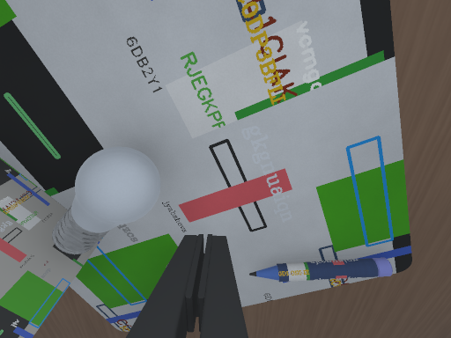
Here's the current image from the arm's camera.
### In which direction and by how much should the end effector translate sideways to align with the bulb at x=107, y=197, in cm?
4.6 cm to the left

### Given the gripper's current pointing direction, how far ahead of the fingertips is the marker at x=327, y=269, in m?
0.049 m

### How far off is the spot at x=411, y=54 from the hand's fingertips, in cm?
13.3 cm

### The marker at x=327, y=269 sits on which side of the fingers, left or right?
right

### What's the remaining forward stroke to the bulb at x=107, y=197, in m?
0.010 m

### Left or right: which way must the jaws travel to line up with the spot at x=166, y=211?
left

